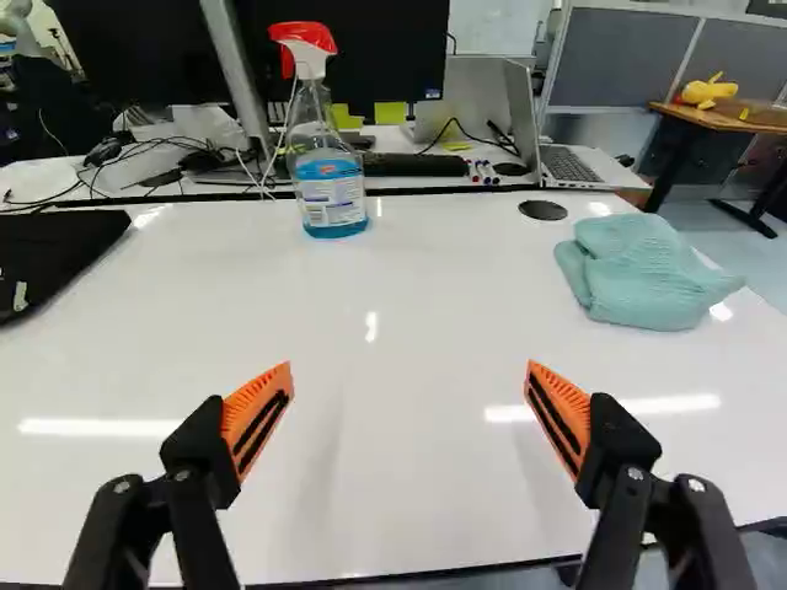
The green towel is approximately 7.3 in in width.
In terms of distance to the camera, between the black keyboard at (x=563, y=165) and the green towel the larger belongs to the black keyboard.
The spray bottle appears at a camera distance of 16.7 in.
